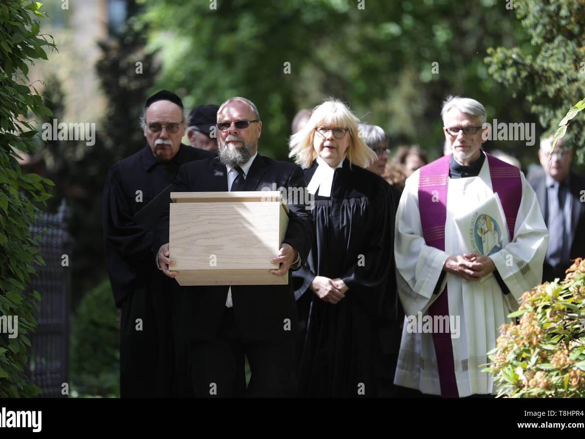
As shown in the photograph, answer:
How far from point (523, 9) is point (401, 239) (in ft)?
10.2

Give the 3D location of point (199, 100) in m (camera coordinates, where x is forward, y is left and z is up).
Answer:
(40.81, 2.24, 2.86)

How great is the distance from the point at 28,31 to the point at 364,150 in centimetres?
328

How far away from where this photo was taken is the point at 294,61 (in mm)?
40657

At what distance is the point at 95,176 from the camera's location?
3630 centimetres

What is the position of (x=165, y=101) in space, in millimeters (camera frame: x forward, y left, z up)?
(14302, 1069, 994)

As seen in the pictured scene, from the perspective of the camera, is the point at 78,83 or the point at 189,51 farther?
the point at 78,83

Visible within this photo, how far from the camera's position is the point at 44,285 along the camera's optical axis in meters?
19.8

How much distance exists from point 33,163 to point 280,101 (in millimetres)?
9713

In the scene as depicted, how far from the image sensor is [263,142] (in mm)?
40280

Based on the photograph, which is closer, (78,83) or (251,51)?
(251,51)

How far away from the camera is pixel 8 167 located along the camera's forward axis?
40.6ft

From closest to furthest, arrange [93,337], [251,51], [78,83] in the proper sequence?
[93,337] → [251,51] → [78,83]

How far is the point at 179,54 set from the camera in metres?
42.3

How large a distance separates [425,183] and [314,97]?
92.4ft

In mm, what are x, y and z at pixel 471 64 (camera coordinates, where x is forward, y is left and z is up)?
(37668, -3964, 3428)

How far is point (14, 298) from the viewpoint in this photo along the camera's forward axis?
39.4ft

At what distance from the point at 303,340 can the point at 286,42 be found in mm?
27101

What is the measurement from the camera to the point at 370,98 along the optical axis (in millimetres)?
41162

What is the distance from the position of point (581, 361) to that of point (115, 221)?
210 inches

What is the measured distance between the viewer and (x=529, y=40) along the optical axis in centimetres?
2242
